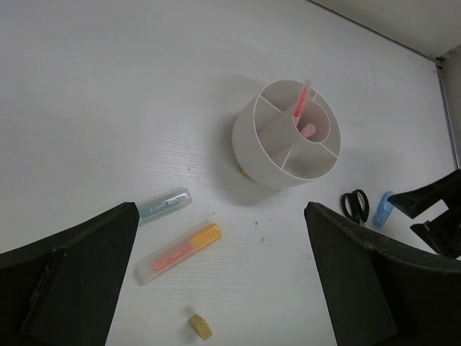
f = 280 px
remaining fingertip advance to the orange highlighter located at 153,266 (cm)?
5.2 cm

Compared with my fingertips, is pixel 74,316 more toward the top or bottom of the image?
bottom

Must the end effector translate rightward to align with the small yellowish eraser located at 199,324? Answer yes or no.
no

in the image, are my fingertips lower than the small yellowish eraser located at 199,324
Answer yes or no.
no

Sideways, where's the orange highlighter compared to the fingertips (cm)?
9.2 cm to the left

